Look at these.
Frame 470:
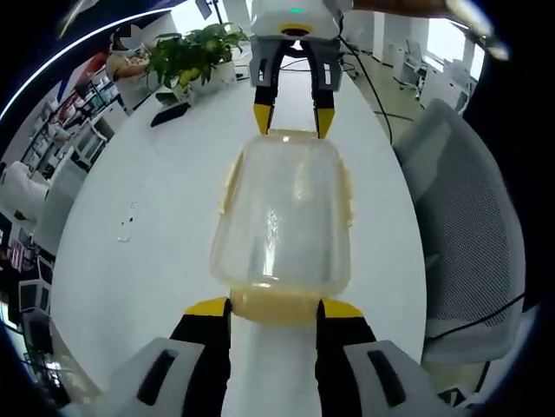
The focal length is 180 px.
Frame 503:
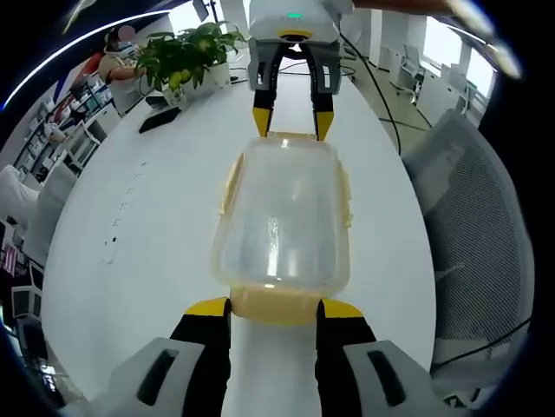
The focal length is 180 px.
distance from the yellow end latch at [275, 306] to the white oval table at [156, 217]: 28.3 cm
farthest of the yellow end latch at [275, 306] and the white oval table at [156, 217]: the white oval table
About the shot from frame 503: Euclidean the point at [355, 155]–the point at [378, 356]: 33.3 cm
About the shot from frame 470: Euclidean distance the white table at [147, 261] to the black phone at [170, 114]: 55.2 cm
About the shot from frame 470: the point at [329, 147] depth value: 19.6 cm
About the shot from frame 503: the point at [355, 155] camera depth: 31.0 cm
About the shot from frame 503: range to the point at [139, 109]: 65.5 cm
